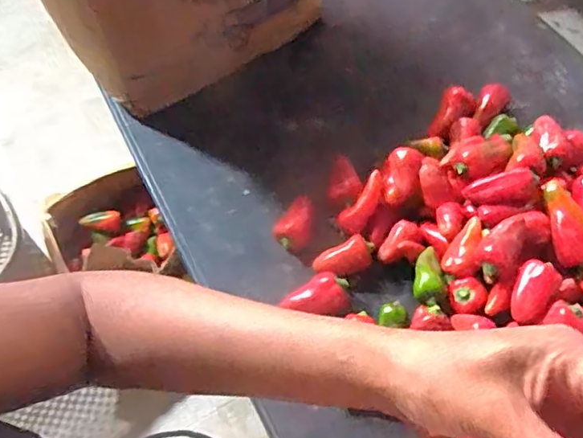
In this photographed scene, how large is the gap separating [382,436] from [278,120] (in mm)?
525

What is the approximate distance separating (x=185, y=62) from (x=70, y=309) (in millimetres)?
606

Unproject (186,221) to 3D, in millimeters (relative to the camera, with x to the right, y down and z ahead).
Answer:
(-144, 5, 832)

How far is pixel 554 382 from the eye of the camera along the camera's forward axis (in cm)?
22.6

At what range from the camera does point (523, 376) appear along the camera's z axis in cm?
23.4

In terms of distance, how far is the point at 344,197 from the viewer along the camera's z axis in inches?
30.30

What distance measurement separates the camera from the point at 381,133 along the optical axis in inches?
35.69

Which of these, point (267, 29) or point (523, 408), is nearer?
point (523, 408)

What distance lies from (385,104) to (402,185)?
23.0cm

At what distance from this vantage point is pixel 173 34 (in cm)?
85.0

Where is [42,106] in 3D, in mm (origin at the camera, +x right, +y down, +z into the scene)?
(-813, -370, 2017)

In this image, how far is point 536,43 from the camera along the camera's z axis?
998mm

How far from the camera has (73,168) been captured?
186.4 cm

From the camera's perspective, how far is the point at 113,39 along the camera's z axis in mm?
830

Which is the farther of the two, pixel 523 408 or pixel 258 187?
pixel 258 187

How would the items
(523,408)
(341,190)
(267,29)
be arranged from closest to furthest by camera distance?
(523,408) < (341,190) < (267,29)

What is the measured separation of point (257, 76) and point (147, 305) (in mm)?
659

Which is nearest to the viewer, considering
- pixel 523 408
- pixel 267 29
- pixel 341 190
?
pixel 523 408

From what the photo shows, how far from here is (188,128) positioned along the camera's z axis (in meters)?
0.921

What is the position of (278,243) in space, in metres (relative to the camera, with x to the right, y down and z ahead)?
(-0.014, 0.034, 0.775)

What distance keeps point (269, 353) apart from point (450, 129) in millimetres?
614

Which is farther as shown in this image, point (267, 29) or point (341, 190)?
point (267, 29)

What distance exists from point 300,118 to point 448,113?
24.0cm
